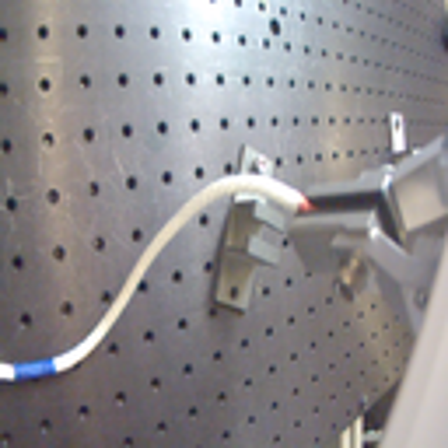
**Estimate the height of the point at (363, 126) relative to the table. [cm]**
Its height is 0.0 cm.

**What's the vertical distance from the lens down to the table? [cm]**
It's 21.2 cm up.

